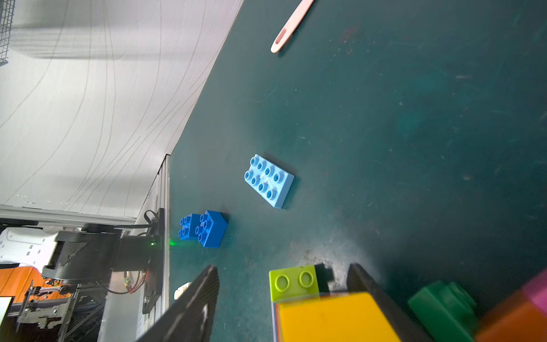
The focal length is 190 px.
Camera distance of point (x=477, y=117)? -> Estimated at 100 millimetres.
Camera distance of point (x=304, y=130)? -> Estimated at 190 millimetres.
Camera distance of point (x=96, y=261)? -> Estimated at 318 millimetres.
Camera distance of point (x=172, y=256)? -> Estimated at 343 millimetres.
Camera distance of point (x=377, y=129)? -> Estimated at 137 millimetres.
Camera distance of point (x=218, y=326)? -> Estimated at 199 millimetres.
